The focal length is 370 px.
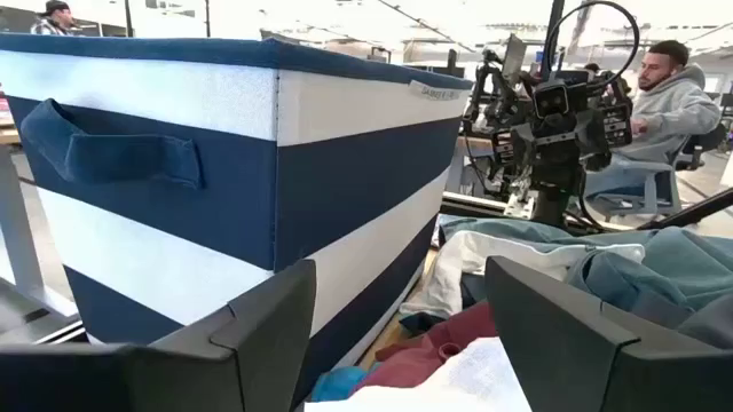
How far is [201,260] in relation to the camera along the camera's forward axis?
0.656 feet

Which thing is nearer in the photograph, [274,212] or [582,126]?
[274,212]

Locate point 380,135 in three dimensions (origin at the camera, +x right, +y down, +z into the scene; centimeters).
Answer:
(0.7, -4.7, 23.5)

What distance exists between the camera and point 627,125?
1.637ft

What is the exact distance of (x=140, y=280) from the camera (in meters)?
0.238

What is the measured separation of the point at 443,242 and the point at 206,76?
453 mm

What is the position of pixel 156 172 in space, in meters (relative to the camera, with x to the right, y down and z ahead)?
(-0.106, -0.018, 0.184)

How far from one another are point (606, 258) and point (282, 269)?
0.816ft

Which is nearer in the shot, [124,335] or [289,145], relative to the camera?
[289,145]

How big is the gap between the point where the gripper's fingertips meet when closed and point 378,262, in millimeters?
205

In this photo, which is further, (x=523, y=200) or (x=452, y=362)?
(x=523, y=200)

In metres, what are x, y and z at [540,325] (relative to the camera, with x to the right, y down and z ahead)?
(0.036, 0.025, 0.078)

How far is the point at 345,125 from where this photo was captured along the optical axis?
194 millimetres

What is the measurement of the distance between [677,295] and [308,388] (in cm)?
26.7

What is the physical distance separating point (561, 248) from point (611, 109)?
261 millimetres

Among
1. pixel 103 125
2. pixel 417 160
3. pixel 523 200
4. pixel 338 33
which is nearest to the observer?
pixel 103 125

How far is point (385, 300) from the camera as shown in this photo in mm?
368

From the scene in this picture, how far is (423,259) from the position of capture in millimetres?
484

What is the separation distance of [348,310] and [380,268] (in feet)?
0.176

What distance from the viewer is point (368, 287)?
0.307 metres

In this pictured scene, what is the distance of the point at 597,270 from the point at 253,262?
261 millimetres

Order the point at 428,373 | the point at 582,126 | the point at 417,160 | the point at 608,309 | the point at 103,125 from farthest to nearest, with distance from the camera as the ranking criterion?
the point at 582,126
the point at 417,160
the point at 428,373
the point at 103,125
the point at 608,309

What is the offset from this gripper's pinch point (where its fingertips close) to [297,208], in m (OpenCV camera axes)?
(-0.045, -0.019, 0.071)

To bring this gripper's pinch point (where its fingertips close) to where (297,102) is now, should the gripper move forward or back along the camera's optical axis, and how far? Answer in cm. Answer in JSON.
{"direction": "forward", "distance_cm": 4.6}

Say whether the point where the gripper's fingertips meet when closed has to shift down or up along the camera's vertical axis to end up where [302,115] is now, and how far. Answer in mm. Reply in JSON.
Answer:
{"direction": "up", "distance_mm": 60}

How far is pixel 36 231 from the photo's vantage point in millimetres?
2246

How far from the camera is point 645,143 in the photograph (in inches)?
73.98
